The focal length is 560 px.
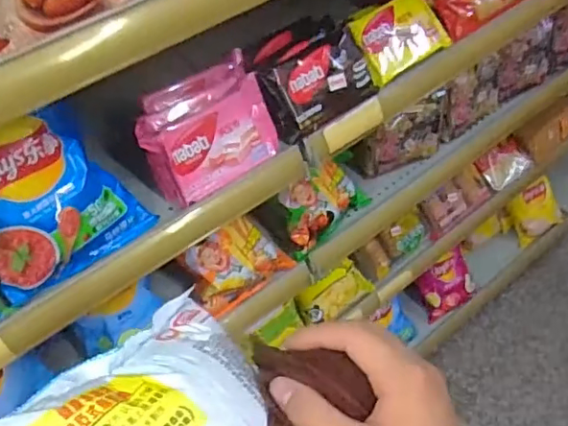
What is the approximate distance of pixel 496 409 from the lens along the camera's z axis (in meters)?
1.436

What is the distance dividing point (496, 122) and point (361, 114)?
444 millimetres

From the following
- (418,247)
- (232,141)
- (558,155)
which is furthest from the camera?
(558,155)

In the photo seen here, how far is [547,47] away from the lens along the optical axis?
38.87 inches

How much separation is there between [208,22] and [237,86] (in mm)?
157

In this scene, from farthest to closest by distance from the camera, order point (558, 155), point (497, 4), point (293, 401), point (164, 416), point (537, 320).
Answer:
point (537, 320) > point (558, 155) > point (497, 4) > point (293, 401) > point (164, 416)

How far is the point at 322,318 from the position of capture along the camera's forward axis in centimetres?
103.9

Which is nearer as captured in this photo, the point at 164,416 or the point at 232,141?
the point at 164,416

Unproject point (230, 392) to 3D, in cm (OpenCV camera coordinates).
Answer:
(-2.8, 9.3, 29.0)

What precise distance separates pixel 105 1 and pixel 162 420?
31.9 centimetres

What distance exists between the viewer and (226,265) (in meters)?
0.771

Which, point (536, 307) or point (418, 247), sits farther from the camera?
point (536, 307)

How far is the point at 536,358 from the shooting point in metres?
1.503

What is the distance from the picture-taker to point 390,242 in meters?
1.146

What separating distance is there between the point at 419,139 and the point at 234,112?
1.323 feet

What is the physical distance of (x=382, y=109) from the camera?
70.3cm

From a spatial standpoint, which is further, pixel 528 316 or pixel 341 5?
pixel 528 316

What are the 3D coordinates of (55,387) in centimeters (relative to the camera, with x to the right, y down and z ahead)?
(-11.2, 8.5, 27.5)

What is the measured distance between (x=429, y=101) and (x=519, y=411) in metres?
0.941

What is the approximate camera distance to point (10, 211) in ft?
1.664

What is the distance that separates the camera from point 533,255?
5.152 ft

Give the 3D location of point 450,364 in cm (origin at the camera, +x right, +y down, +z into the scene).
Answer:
(45.0, 40.8, 151.8)

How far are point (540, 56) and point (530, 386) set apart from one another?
35.32 inches
